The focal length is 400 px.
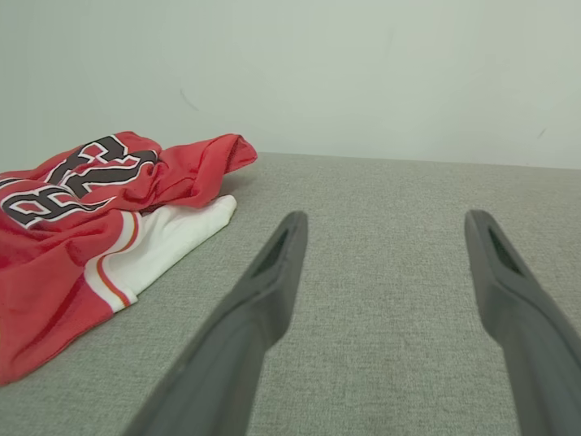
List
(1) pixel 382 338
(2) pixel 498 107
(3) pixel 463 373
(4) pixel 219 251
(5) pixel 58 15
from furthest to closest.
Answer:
1. (5) pixel 58 15
2. (2) pixel 498 107
3. (4) pixel 219 251
4. (1) pixel 382 338
5. (3) pixel 463 373

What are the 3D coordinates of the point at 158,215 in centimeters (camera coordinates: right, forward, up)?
(-9.7, 32.8, 0.3)

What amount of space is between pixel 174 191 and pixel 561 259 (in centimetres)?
29.7

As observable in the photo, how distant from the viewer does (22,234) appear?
0.27m

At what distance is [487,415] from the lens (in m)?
0.19

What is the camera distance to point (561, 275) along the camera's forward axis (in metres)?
0.25

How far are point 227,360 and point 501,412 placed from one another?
17.8 cm

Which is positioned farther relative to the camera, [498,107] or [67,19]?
[67,19]

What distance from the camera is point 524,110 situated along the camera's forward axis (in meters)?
0.55

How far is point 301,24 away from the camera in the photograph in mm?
554

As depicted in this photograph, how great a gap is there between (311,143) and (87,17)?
36.4cm

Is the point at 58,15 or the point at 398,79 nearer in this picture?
the point at 398,79

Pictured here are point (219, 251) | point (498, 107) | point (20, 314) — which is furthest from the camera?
point (498, 107)

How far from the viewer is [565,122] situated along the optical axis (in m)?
0.54

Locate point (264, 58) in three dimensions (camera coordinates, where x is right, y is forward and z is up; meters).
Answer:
(-0.039, 0.587, 0.233)

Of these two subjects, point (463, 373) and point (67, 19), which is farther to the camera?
point (67, 19)

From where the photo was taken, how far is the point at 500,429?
7.14 inches

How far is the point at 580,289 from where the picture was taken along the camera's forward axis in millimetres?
239

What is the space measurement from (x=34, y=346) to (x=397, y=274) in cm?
21.1

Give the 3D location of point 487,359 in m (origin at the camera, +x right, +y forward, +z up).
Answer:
(0.107, 0.209, -0.079)

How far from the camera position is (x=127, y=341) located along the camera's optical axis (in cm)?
25.1

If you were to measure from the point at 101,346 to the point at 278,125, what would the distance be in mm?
444

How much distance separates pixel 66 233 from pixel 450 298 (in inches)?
9.45
